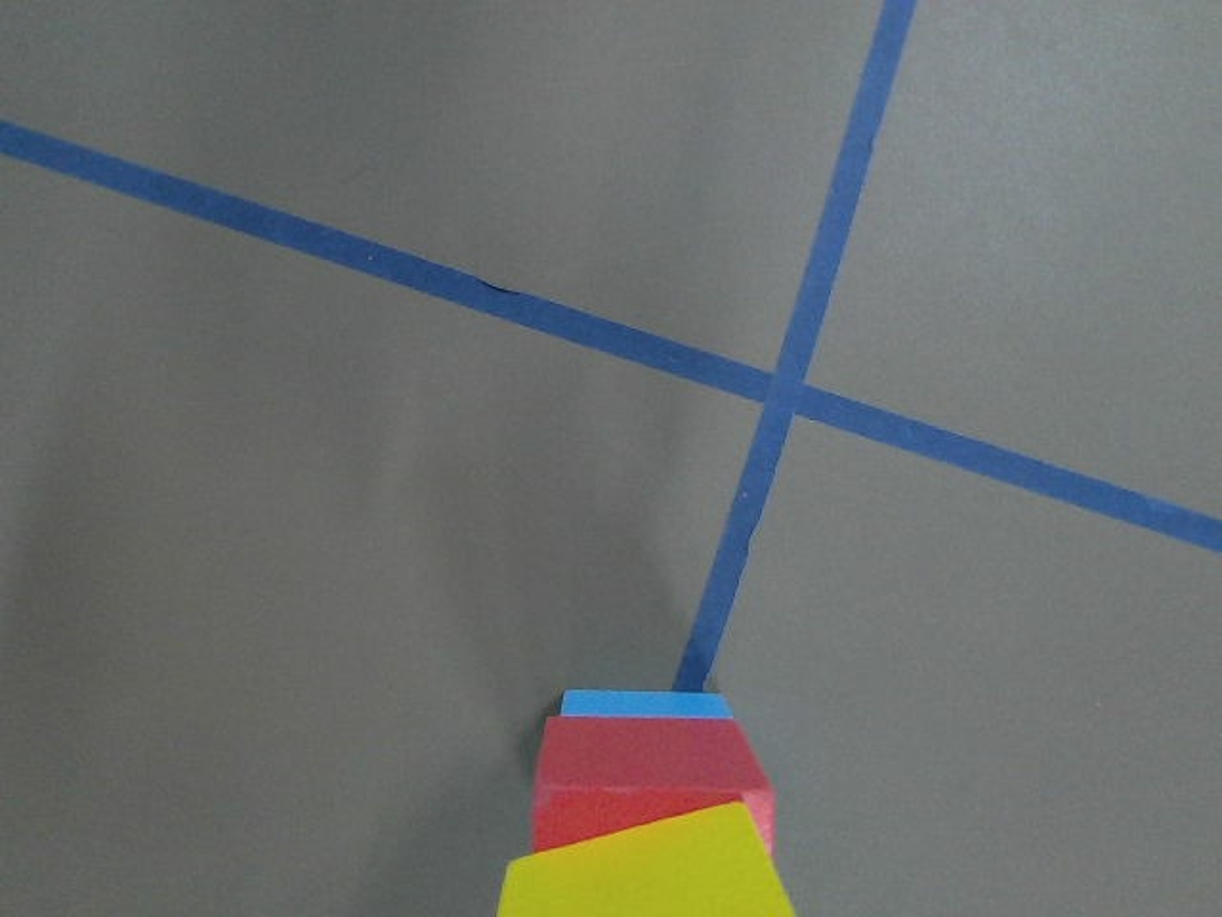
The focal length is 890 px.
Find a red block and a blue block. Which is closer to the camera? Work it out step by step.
Red block: pixel (613, 788), depth ≈ 19.9 cm
Blue block: pixel (579, 702), depth ≈ 26.6 cm
Compare the depths: 19.9 < 26.6
Closer: red block
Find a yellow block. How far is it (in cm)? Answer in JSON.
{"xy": [642, 858], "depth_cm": 18.1}
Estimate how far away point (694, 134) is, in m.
0.275
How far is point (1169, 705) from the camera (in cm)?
28.0
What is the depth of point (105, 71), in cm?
27.1
